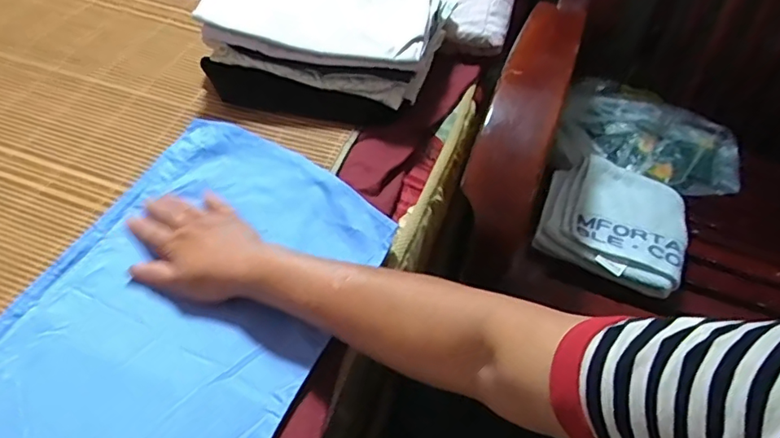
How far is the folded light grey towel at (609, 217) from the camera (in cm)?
74.6
